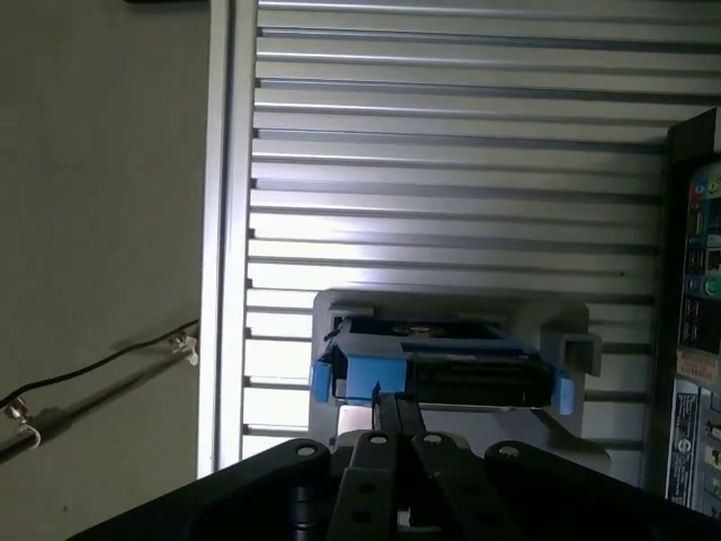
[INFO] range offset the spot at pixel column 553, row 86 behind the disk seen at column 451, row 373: 14.5 centimeters
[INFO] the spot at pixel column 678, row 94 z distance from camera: 34.2 centimeters
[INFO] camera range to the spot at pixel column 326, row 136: 35.0 centimeters
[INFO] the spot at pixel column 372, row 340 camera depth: 22.2 centimeters
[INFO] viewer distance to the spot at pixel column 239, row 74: 34.9 centimeters
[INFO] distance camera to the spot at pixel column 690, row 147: 30.7 centimeters
